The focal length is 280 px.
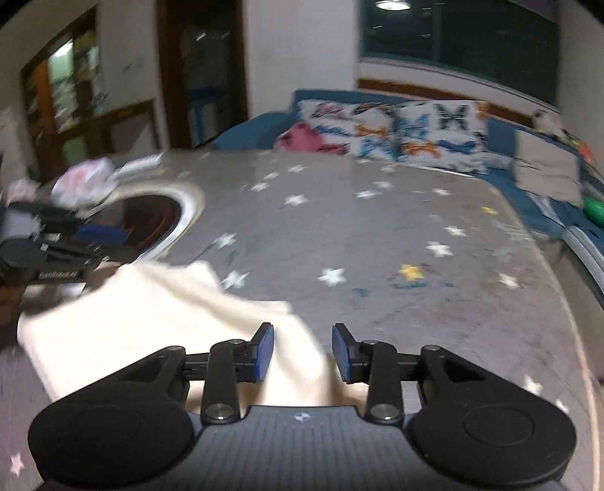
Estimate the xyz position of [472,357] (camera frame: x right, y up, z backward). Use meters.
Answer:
(0.128, -0.072, -0.175)

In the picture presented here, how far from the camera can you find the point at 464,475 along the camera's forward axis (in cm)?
3.1

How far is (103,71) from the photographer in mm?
1777

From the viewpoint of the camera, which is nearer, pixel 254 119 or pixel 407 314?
pixel 407 314

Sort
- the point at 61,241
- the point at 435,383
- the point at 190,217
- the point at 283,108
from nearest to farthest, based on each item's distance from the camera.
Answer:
the point at 435,383 < the point at 61,241 < the point at 190,217 < the point at 283,108

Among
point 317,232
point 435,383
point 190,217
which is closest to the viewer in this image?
point 435,383

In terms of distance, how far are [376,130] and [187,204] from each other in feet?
4.803

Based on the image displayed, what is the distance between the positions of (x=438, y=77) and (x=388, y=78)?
42.7 cm

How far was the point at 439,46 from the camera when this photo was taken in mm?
1696

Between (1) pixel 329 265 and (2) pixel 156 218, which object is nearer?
(1) pixel 329 265

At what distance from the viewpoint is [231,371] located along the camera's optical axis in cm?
7.4

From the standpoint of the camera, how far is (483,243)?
29.0cm

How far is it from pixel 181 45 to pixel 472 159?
2.520m

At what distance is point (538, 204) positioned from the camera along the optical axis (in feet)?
3.738

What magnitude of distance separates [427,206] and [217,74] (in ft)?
12.828

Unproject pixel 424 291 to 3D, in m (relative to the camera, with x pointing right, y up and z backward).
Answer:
(0.108, -0.027, -0.232)

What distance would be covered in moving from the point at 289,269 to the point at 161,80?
251.3cm

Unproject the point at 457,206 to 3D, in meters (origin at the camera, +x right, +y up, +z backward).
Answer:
(0.230, 0.081, -0.364)

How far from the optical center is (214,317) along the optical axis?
182mm

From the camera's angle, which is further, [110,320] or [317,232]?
[317,232]

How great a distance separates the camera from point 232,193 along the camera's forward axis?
1.305 feet

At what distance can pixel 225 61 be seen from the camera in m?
2.979

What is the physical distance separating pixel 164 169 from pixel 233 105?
3320mm
